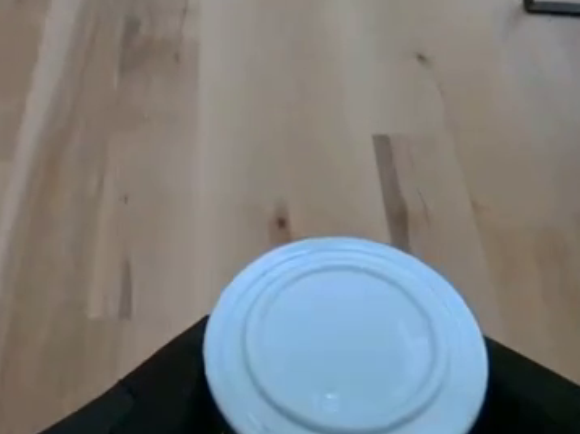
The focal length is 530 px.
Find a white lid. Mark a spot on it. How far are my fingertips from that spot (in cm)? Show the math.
Where the fingertips would meet: at (338, 343), depth ≈ 10.9 cm
White lid: at (344, 352), depth ≈ 8.0 cm
Forward = object depth − fingertip depth = 8.0 − 10.9 = -2.9 cm
Right of the fingertips ≈ -0.2 cm
Down from the fingertips ≈ -0.4 cm
Straight-line distance = √(forward² + right² + down²) = √((-2.9)² + (-0.2)² + (-0.4)²) = 2.9 cm
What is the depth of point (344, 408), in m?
0.075
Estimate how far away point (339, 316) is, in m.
0.084
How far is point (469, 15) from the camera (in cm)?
33.1
